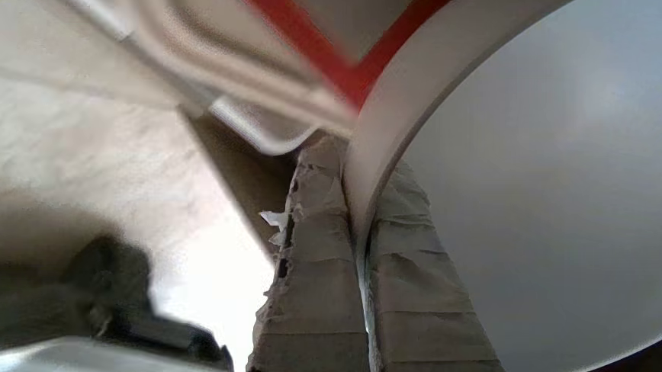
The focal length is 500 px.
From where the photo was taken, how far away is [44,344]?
456mm

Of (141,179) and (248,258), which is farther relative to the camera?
(248,258)

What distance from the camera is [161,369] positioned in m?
0.539

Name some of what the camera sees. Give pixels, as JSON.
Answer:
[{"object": "dish", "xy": [583, 161]}]

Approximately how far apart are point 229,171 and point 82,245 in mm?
360

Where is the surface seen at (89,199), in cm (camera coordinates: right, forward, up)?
(-33.5, 67.0, -1.8)

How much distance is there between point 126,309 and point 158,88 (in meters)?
0.281

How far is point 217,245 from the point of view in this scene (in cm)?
82.9

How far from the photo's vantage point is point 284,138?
1.376ft

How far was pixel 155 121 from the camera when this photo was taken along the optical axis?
0.659 m

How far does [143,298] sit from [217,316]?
29.8cm

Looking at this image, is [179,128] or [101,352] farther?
[179,128]

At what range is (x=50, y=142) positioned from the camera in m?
0.602

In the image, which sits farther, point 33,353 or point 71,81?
point 71,81

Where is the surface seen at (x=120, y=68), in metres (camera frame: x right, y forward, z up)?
(-0.261, 0.600, 0.145)

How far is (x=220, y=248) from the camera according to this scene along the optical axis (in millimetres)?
835

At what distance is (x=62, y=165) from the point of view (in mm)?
626

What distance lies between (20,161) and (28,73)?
0.115m
